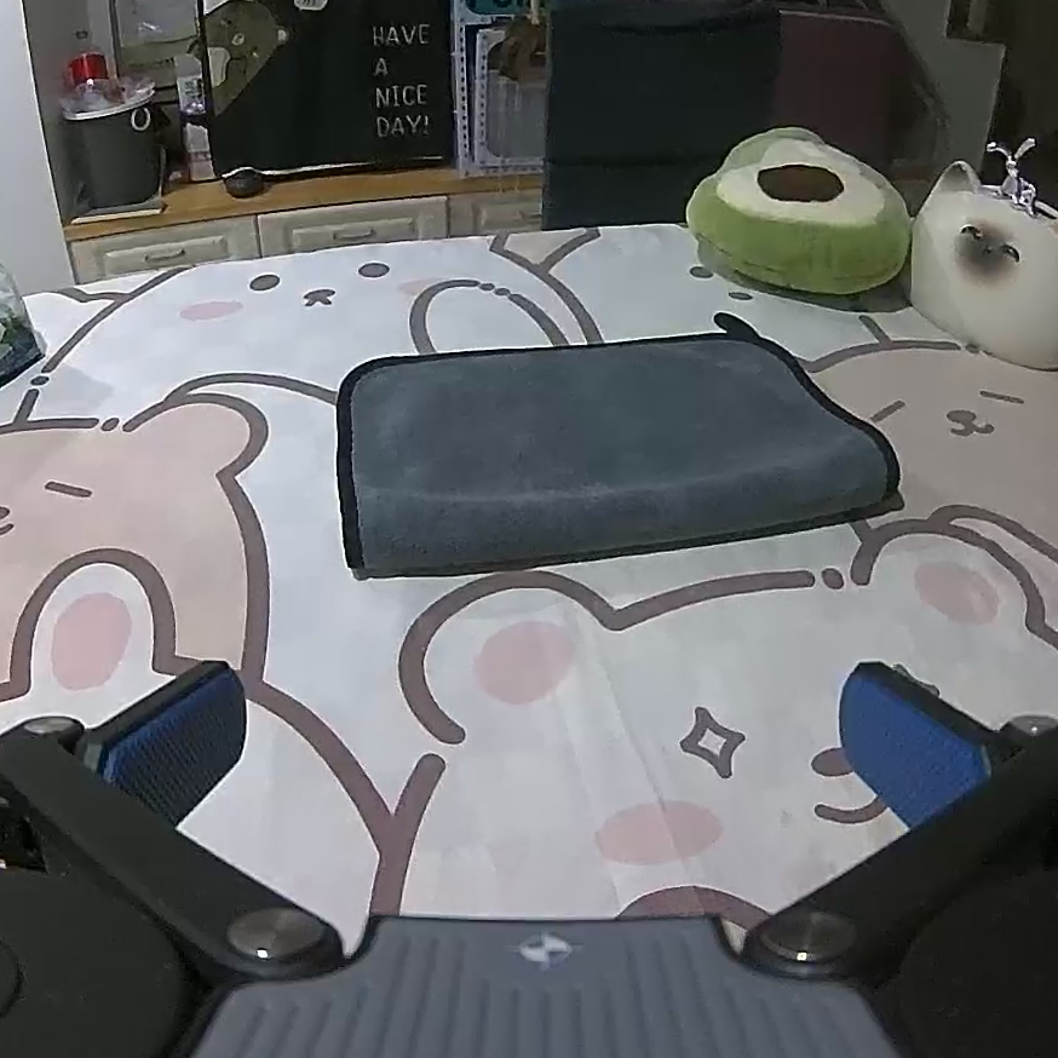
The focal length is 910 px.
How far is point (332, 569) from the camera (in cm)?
44.5
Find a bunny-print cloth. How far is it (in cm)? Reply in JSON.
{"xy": [62, 546], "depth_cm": 44.8}
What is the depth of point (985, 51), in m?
2.22
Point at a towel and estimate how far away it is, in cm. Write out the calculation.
Pixel: (607, 455)
Edges: (336, 479), (849, 413)
Size in pixels = sqrt((849 - 336)^2 + (479 - 413)^2) = 517 px
Actual size: about 30.1 cm
Depth = focal length * actual size / size in pixels = 910 * 30.1 / 517 = 53.0 cm
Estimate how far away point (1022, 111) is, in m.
2.73
